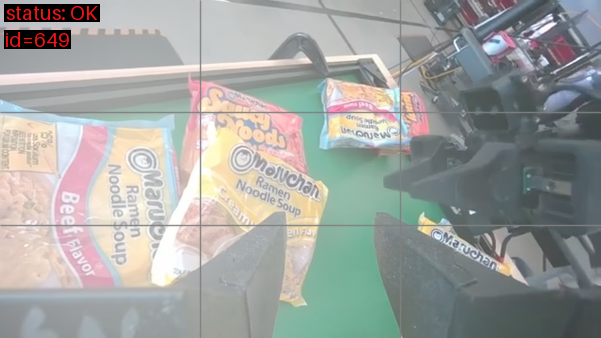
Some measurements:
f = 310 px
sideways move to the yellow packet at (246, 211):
Left: 5.4 centimeters
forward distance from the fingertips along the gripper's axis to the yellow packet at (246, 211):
11.3 centimeters
